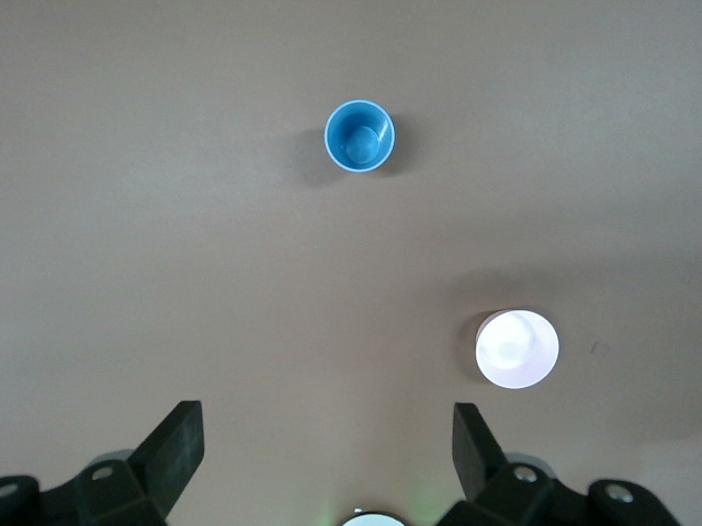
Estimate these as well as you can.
- how far apart the spot at pixel x=208, y=16 and the spot at pixel x=53, y=467
Measure in inches. Roughly is fine.
- 30 inches
- Estimate the distance from the camera to the spot at pixel x=521, y=136. Measure in inches. Roughly is fine.
- 23 inches
- Quick one: the spot at pixel x=231, y=437 nearer the lens than the spot at pixel x=208, y=16? True or false?
- False
